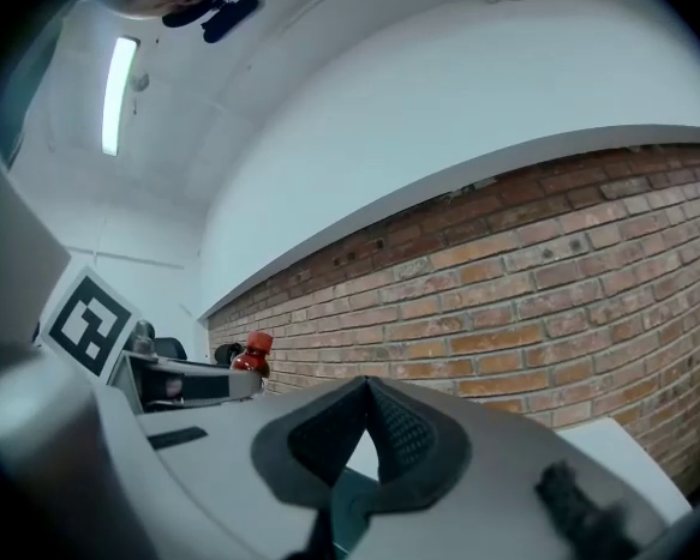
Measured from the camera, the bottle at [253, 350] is 18.7 centimetres away.
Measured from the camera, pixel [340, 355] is 63.5 centimetres away.
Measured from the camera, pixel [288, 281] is 90.4 centimetres away.
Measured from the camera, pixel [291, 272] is 89.9 centimetres away.
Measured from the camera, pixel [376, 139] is 49.2 centimetres away.
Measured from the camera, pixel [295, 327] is 81.8 centimetres away.
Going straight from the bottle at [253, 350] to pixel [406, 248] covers 48.4 centimetres.
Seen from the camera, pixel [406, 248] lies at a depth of 53.8 centimetres.
